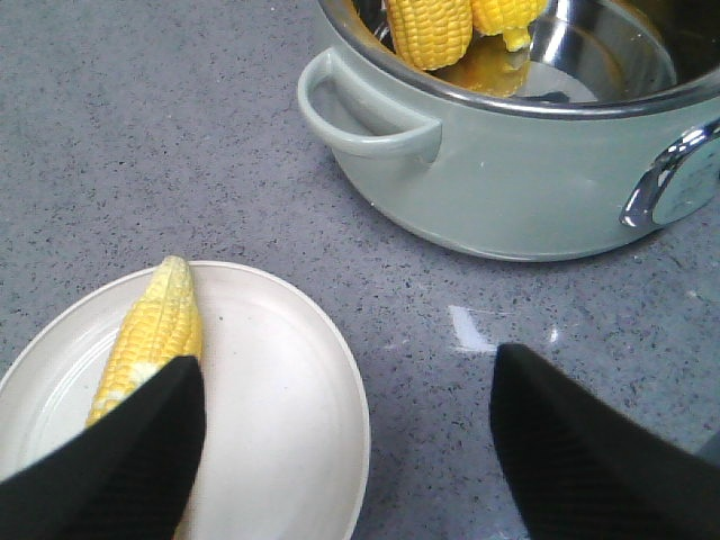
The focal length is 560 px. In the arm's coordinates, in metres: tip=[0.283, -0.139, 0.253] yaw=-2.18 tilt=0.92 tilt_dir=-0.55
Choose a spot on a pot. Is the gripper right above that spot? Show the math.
Pot: pixel (581, 146)
Spot straight below the gripper: (366, 486)
Error right in the image ≈ 0.093 m
Error up in the image ≈ 0.117 m
Image right, in the arm's axes = (cos(yaw), sin(yaw)) = (cos(-2.18), sin(-2.18)) = (-0.572, -0.820)
Image up, in the arm's axes = (-sin(yaw), cos(yaw)) = (0.820, -0.572)
Move = error right · image right + error up · image up = 0.093 · (-0.572, -0.820) + 0.117 · (0.820, -0.572) = (0.043, -0.143) m
Target = tip + move = (0.283, -0.139) + (0.043, -0.143) = (0.326, -0.282) m
Length of the move = √(0.043² + (-0.143)²) = 0.149 m
Lined up (within 0.02 m)? 0.149 ≥ 0.02, so no
